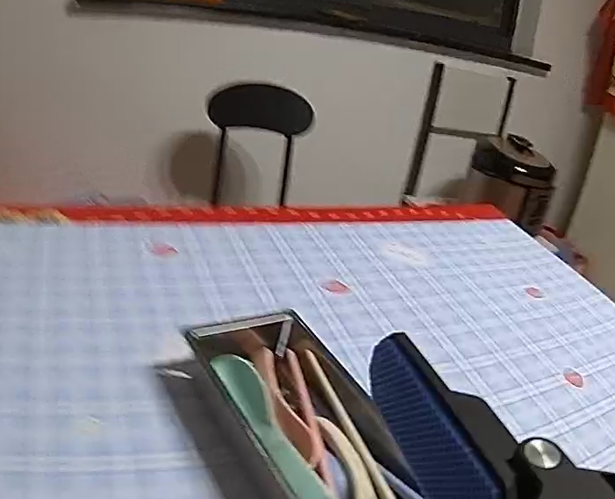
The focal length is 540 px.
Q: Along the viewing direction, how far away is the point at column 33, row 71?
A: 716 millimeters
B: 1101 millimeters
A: B: 1101 millimeters
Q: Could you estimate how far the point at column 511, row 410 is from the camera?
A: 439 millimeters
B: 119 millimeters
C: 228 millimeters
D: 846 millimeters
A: A: 439 millimeters
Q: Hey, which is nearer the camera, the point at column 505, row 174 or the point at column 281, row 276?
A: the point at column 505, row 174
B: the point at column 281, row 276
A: B: the point at column 281, row 276
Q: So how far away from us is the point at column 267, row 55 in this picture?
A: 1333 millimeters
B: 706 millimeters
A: A: 1333 millimeters
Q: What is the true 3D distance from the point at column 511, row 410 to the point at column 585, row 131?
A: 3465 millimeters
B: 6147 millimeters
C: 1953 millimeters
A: C: 1953 millimeters
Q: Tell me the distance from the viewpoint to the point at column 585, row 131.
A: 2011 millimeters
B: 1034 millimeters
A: A: 2011 millimeters
